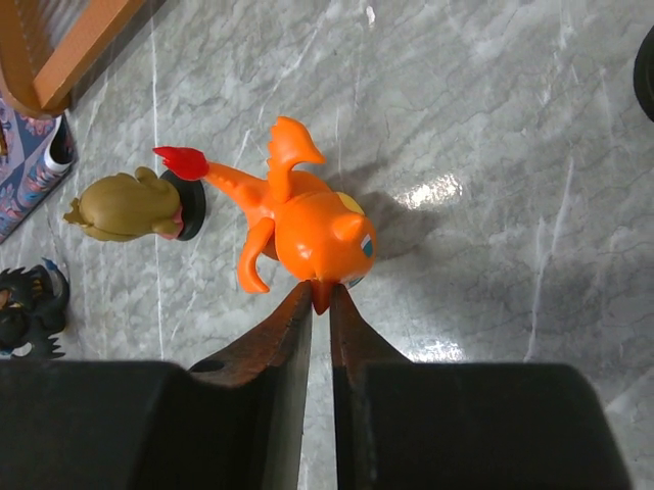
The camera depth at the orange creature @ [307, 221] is 14.6 centimetres.
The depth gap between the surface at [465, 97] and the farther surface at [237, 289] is 7.9 centimetres.
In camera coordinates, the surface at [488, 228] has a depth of 15.1 centimetres.
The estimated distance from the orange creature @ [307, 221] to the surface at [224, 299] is 11.4 centimetres.
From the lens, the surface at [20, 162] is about 37.0 centimetres away.
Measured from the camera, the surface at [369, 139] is 17.4 centimetres away.
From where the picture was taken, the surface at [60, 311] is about 34.5 centimetres away.
